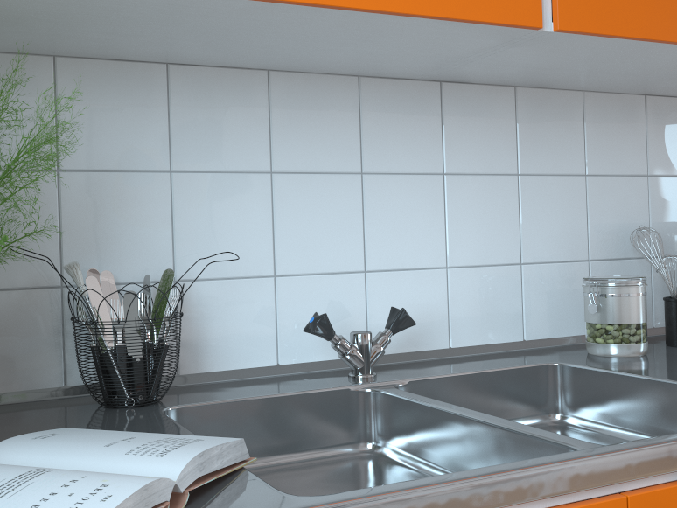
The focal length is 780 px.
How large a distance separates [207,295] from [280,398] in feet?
0.78

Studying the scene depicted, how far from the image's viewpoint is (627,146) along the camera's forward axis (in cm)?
180

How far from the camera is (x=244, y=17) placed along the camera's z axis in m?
1.07

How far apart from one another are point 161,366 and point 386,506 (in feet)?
1.78

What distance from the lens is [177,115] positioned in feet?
4.28

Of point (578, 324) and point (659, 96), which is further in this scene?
point (659, 96)

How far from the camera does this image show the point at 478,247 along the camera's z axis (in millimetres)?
1600

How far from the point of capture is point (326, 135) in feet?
4.72

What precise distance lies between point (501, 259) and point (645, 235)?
41 cm

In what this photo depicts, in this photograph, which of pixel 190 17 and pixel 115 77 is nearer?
pixel 190 17

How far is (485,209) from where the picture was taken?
161cm

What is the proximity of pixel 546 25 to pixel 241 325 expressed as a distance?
699 mm

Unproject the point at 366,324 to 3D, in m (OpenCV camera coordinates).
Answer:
(0.05, 0.13, 1.48)

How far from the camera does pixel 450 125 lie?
61.8 inches

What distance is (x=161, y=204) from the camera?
4.23 ft

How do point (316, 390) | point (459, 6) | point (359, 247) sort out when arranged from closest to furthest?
point (459, 6) < point (316, 390) < point (359, 247)

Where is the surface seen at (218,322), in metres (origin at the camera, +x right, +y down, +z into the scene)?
(-0.21, 0.12, 1.34)

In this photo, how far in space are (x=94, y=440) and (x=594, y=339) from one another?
106cm

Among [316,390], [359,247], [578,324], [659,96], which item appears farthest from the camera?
[659,96]

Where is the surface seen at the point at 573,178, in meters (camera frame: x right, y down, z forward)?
(0.51, -0.16, 1.72)

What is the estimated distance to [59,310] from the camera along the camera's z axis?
3.97ft

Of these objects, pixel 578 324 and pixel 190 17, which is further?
pixel 578 324

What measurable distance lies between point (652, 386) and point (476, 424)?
0.39 metres
